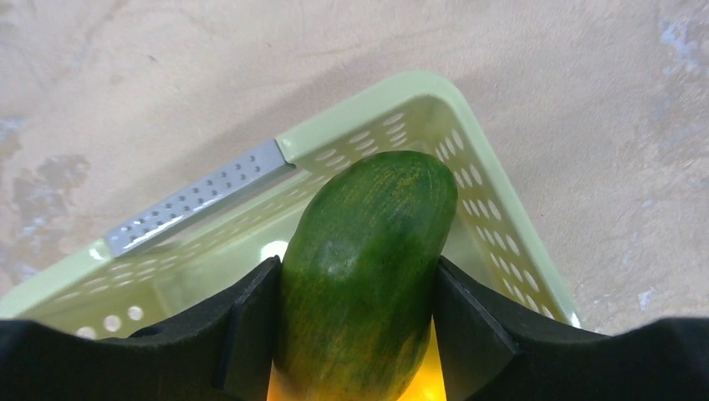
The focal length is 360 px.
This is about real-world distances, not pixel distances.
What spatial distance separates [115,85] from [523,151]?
10.00 inches

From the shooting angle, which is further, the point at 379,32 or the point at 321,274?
the point at 379,32

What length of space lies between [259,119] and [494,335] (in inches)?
7.48

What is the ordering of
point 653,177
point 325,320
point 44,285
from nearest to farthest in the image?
point 325,320
point 44,285
point 653,177

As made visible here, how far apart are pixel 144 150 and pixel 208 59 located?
71mm

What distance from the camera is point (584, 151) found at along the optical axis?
0.198m

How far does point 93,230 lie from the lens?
234 millimetres

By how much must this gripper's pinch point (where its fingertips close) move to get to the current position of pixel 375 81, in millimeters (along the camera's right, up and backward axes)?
(10, 98, -62)

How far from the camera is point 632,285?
19.6cm

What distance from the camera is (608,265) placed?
19.7 centimetres

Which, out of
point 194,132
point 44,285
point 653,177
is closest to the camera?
point 44,285

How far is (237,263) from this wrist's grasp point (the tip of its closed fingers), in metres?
0.101

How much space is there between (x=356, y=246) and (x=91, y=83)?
0.232 metres

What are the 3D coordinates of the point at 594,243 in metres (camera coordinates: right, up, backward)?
(0.128, -0.021, -0.198)

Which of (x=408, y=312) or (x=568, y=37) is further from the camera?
(x=568, y=37)

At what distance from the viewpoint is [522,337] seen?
0.063m

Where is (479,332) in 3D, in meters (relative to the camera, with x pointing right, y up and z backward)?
(0.025, -0.027, -0.075)

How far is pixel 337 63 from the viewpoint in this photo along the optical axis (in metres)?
0.213

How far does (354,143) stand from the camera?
0.479 ft

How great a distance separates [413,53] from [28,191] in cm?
26.6

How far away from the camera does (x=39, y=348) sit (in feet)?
0.113

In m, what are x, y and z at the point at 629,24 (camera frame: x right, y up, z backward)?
(0.145, 0.098, -0.194)

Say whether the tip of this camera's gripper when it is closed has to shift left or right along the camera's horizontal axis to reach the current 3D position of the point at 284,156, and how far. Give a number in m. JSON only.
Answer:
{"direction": "left", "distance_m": 0.026}

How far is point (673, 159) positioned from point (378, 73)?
0.547ft

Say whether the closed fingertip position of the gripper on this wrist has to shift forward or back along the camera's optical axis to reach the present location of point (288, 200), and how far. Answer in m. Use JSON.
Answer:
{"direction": "forward", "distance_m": 0.044}

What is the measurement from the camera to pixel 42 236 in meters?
0.239

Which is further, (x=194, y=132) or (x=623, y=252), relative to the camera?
(x=194, y=132)
